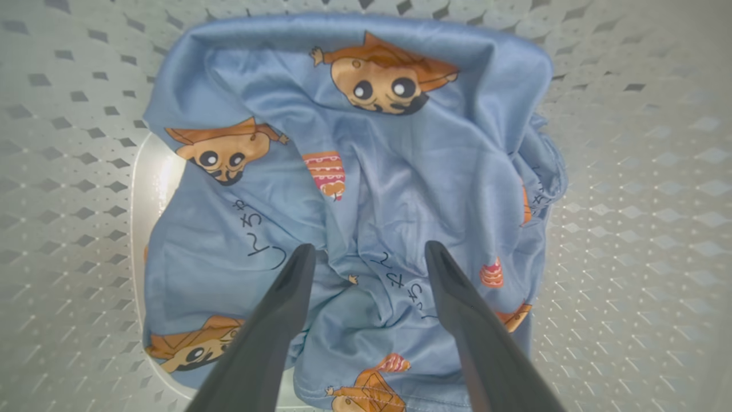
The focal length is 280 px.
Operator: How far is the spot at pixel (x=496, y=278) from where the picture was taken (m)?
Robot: 0.139
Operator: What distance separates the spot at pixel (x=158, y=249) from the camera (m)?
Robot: 0.125
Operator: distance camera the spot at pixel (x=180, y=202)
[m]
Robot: 0.129
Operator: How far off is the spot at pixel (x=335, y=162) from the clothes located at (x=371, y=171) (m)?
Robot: 0.015
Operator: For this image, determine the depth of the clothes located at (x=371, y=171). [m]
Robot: 0.120
